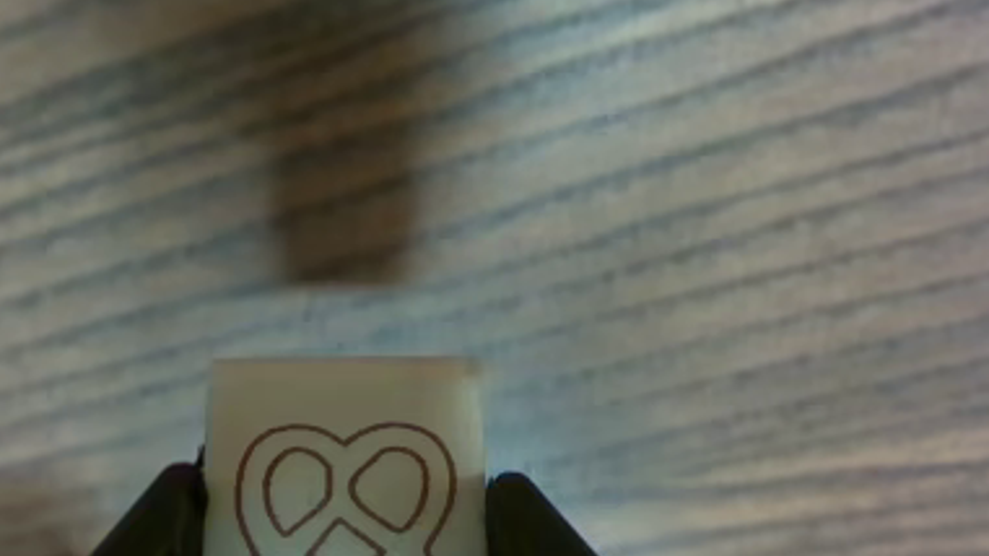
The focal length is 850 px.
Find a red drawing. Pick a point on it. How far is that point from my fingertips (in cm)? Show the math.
Where the fingertips would meet: at (370, 514), depth ~ 9.5 cm
Red drawing: at (284, 541), depth ~ 8.4 cm
Forward = object depth - fingertip depth = 8.4 - 9.5 = -1.1 cm
Right of the fingertips ~ -0.9 cm
Down from the fingertips ~ -0.1 cm
Distance = sqrt(forward**2 + right**2 + down**2) = sqrt((-1.1)**2 + (-0.9)**2 + (-0.1)**2) = 1.4 cm
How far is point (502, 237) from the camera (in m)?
0.139
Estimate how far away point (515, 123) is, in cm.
13.4
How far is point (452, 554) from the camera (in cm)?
8.5
